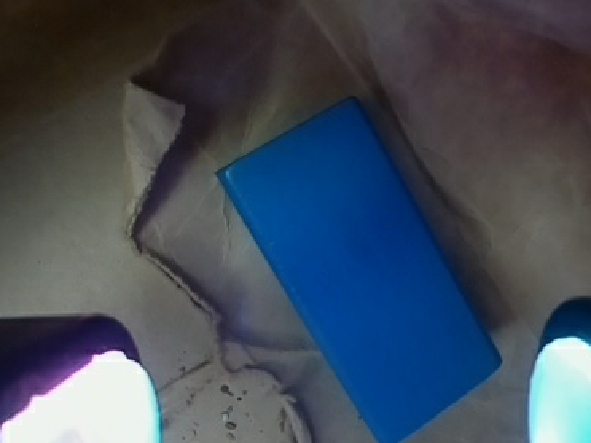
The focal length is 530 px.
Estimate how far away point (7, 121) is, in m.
0.120
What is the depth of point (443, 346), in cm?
11.2
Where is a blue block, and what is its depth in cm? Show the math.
Pixel: (324, 201)
Edges: (285, 135), (445, 407)
Apparent span = √((445 - 285)² + (407 - 135)²) = 316 px
Actual span ≈ 6.7 cm
Distance from the camera = focal length × actual span / apparent span = 530 × 6.7 / 316 = 11.2 cm
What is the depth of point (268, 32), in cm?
12.1
